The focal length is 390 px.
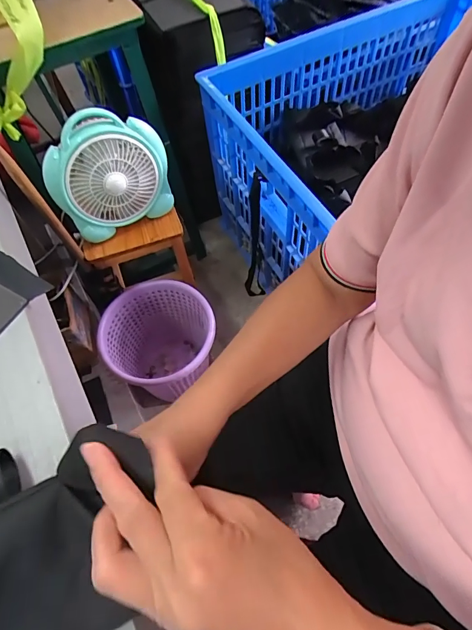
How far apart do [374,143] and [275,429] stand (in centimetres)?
91.4

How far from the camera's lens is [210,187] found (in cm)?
127.2

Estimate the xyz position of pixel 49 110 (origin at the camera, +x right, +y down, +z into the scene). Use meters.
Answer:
(-0.494, -0.540, 1.039)

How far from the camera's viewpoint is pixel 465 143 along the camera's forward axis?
214 mm

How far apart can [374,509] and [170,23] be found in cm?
103.6

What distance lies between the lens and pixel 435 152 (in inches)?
8.93

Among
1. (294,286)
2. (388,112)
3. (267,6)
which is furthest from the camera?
(267,6)

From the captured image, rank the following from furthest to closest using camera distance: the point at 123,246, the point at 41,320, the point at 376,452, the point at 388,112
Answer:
the point at 388,112
the point at 123,246
the point at 41,320
the point at 376,452

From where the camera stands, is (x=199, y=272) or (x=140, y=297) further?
(x=199, y=272)

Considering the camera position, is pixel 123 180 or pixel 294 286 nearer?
pixel 294 286

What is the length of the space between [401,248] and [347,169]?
0.796m

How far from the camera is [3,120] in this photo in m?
0.760

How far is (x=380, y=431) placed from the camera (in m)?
0.338

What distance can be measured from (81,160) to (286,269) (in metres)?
0.513

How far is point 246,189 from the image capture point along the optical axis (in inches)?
37.72

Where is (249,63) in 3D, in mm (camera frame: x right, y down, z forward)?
(30, -581, 907)

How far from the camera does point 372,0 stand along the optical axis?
3.513 ft

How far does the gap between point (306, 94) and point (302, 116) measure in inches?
3.31

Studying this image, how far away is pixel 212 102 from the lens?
89.0cm

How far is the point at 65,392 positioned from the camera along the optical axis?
1.511ft

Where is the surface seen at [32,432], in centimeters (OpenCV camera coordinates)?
(-19.3, 11.2, 37.4)

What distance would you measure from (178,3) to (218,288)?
29.07 inches

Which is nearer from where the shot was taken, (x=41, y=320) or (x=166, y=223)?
(x=41, y=320)
